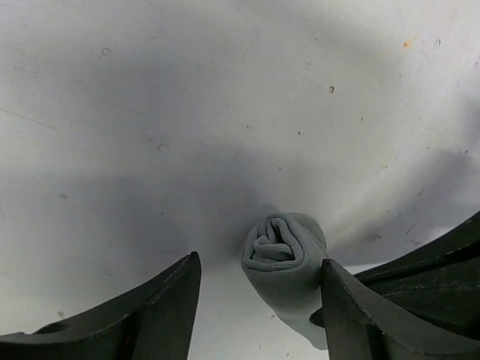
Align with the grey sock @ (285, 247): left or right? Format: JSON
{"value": "right"}
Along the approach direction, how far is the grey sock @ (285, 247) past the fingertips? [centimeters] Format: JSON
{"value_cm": 0.7}
